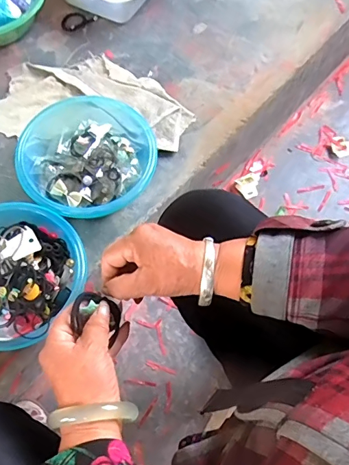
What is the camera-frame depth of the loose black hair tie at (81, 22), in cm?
89.6
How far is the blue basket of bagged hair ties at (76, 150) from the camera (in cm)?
73.2
